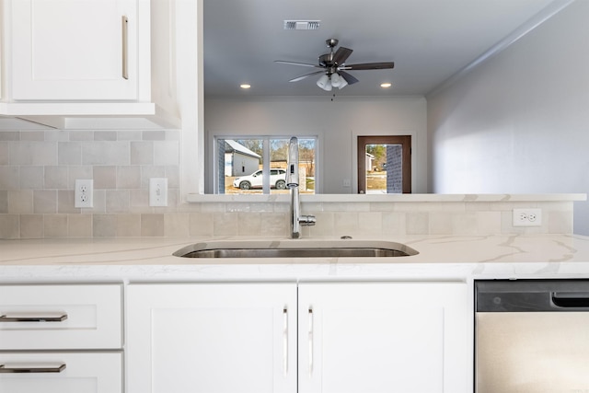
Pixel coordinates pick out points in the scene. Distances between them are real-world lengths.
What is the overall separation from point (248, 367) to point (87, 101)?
91cm

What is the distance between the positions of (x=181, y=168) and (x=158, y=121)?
0.77 feet

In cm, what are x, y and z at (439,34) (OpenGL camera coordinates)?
(145, 161, -371)

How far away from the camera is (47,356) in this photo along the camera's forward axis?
0.91 metres

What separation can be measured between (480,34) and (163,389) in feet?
13.4

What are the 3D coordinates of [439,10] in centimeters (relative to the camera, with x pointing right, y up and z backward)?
(124, 159, -318)

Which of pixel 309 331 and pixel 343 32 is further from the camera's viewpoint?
pixel 343 32

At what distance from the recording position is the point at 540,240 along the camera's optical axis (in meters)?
1.33

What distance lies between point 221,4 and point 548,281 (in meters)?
3.09

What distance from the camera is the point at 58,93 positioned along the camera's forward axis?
113cm

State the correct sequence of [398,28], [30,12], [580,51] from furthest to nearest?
1. [398,28]
2. [580,51]
3. [30,12]

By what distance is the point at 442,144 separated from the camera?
566cm

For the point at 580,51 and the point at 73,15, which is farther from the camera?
the point at 580,51

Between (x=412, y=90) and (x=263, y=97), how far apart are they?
245cm

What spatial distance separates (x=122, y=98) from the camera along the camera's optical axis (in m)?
1.14

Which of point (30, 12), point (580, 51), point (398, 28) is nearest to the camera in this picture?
point (30, 12)

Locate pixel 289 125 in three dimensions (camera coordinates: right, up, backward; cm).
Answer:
(-9, 122, -638)

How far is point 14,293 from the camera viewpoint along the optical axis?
35.7 inches

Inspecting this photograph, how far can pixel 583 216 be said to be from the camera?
267 centimetres

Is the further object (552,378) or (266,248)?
(266,248)

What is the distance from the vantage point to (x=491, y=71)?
4102mm

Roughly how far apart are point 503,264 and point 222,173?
5.89 meters

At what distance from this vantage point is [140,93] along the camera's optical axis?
114cm
